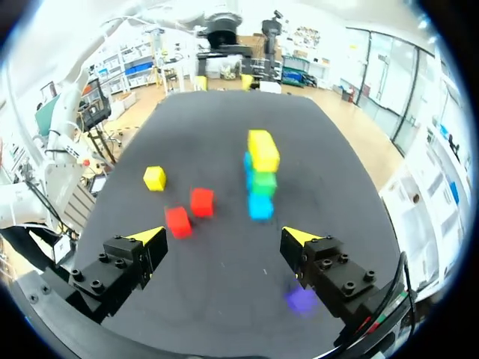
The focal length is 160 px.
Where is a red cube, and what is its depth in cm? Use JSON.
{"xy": [202, 196], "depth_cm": 24.1}
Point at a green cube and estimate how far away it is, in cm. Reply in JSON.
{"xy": [265, 185], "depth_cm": 22.2}
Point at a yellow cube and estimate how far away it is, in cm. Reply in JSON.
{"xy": [155, 176], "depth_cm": 26.8}
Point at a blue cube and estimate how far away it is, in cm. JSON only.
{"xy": [260, 205], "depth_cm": 23.0}
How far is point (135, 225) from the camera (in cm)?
23.2
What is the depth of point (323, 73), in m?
3.42
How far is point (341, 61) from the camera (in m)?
2.96
